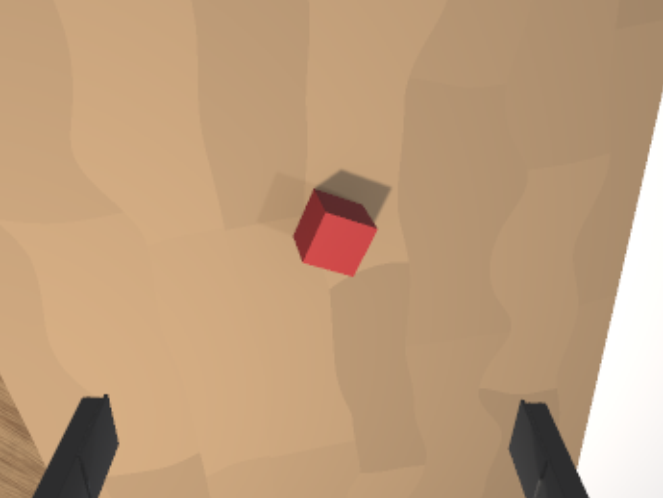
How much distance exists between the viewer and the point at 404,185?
0.358 metres

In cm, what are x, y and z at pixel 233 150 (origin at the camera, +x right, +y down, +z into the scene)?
(-5.2, -5.2, 32.5)

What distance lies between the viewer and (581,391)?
484mm

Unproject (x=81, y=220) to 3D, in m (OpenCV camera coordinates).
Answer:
(-0.134, -0.015, 0.325)

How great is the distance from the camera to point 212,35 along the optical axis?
296 mm

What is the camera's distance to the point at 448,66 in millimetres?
330

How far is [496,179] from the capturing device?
37.0 cm

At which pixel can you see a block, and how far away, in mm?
[333, 233], 326 mm

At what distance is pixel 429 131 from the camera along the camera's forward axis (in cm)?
34.6

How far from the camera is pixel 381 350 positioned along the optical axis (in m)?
0.416

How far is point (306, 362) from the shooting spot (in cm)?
40.6
